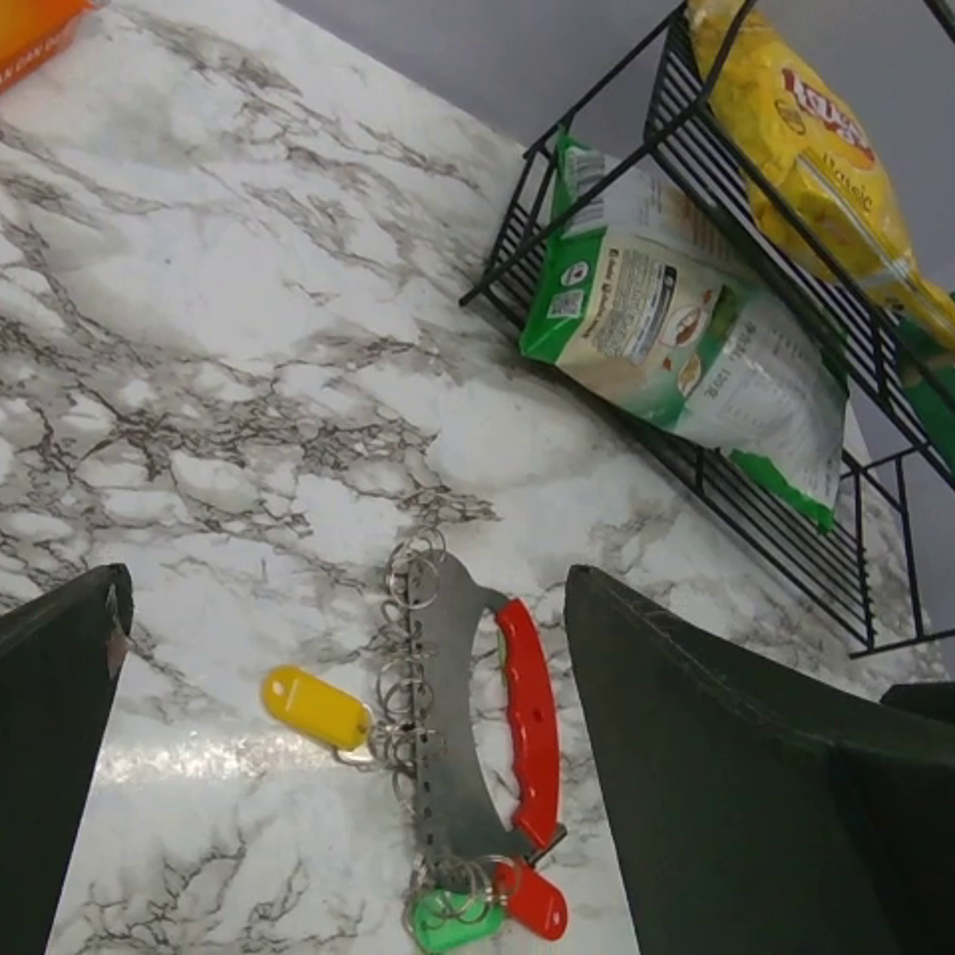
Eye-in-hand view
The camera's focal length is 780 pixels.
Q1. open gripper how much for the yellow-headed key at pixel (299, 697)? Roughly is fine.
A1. 22 mm

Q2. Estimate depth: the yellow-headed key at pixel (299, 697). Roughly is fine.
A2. 310 mm

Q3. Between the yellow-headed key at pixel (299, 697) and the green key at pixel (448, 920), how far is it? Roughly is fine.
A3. 108 mm

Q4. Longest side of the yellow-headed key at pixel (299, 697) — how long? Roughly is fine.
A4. 49 mm

